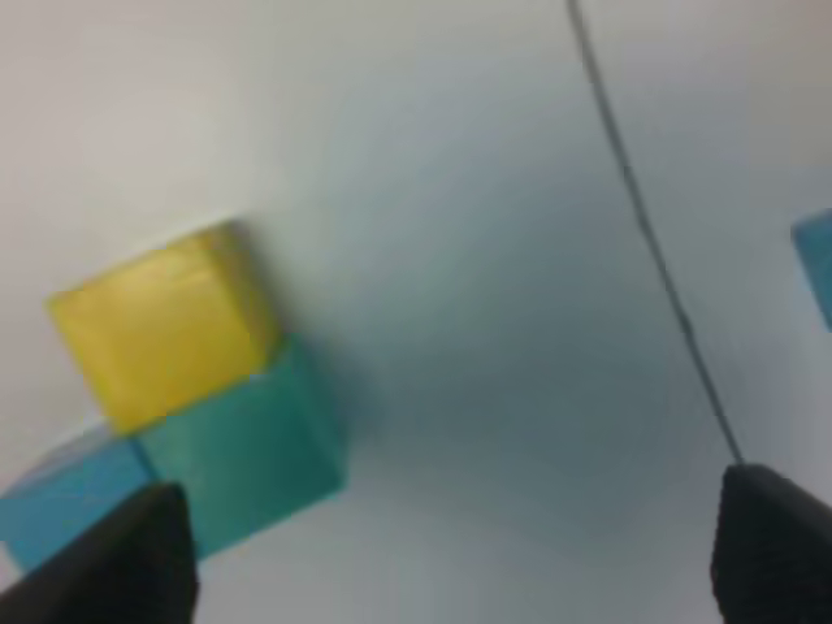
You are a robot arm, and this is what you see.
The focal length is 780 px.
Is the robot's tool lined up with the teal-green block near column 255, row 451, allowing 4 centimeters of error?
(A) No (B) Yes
A
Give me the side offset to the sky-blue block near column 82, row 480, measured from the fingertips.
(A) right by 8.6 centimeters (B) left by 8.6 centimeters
B
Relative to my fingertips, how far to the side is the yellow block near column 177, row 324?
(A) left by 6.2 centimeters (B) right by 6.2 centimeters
A
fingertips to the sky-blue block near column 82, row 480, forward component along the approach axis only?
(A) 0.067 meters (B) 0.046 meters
A
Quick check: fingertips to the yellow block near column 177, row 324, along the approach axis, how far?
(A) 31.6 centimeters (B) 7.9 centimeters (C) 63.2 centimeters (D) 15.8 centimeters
B
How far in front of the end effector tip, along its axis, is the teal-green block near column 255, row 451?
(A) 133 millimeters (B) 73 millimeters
B
